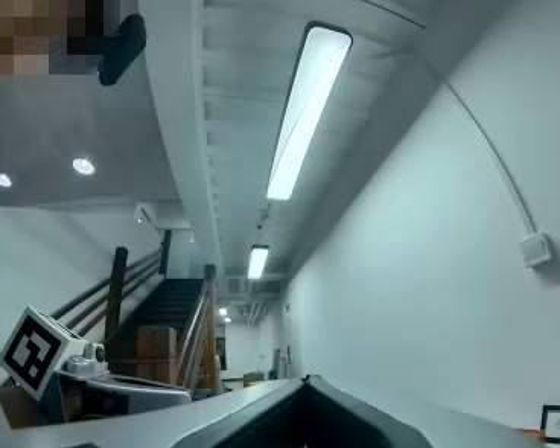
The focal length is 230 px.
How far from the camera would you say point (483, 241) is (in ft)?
2.16

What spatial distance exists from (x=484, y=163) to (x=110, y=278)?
391.0cm

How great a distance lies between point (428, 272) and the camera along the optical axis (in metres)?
0.92

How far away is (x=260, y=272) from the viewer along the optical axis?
3263 millimetres

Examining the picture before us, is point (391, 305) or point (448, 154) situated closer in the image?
point (448, 154)

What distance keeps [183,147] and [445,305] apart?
166.6 cm

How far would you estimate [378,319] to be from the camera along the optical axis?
1273 mm

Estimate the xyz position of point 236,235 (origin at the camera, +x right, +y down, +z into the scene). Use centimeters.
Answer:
(-55.7, 14.0, 295.1)

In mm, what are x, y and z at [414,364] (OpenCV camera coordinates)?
(675, 691, 895)

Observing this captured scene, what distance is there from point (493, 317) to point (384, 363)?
2.598 feet

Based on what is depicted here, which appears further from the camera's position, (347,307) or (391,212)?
(347,307)

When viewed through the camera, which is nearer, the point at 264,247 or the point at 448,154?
the point at 448,154

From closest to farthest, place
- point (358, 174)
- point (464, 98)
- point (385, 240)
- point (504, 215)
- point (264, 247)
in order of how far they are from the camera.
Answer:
1. point (504, 215)
2. point (464, 98)
3. point (385, 240)
4. point (358, 174)
5. point (264, 247)

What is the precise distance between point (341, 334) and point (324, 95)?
1.73m

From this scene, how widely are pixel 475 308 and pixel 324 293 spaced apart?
5.279ft

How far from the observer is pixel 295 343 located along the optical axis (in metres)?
3.18

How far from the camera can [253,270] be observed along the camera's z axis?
3175 mm

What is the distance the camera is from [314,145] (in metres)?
1.76

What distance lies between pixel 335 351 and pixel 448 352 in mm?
1282

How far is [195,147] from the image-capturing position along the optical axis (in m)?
1.43

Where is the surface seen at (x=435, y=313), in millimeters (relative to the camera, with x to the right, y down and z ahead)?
(698, 380, 837)

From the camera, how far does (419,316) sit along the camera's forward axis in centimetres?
93.6

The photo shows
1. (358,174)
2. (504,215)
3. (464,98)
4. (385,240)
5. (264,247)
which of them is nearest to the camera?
(504,215)
